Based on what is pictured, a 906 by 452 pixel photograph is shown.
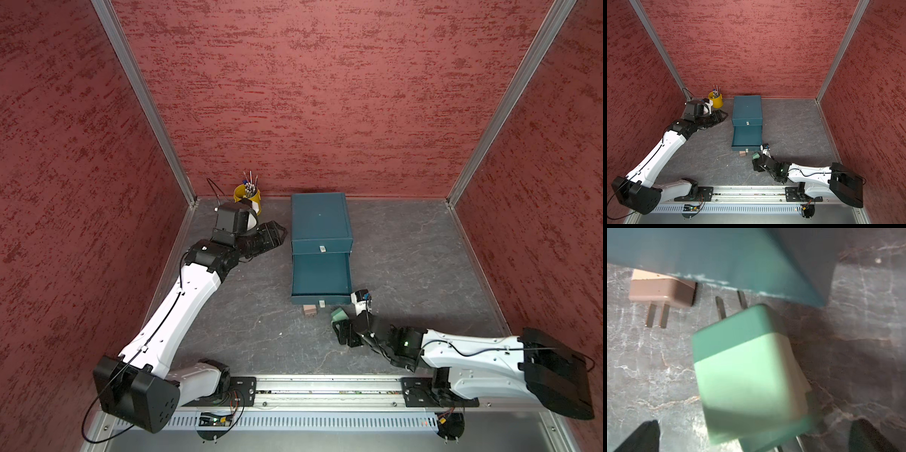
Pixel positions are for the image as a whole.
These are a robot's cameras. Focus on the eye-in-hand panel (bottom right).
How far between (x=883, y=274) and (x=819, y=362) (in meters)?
0.058

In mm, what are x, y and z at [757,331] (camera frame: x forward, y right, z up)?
(103, 0, 4)

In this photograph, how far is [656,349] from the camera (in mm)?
184

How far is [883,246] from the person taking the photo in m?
0.132

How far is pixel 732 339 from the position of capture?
0.106 metres

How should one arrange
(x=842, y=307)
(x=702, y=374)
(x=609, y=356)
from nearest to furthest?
1. (x=702, y=374)
2. (x=842, y=307)
3. (x=609, y=356)

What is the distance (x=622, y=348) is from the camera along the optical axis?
0.648 feet

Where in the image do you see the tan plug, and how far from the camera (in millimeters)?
(661, 290), 154 millimeters

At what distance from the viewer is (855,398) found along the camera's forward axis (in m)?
0.133

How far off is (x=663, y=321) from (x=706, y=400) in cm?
8.2

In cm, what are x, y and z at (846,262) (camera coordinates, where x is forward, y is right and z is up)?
(13.8, 5.3, 4.4)

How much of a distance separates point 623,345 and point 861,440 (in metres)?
0.183

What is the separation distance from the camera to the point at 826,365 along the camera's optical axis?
0.455 ft

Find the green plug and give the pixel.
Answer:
(746, 371)

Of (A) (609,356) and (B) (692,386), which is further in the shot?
(A) (609,356)

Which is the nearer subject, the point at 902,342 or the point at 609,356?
the point at 902,342

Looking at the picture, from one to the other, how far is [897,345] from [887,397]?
0.082ft

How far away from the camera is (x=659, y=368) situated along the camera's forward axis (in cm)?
18.2

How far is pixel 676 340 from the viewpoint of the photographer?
0.585 feet
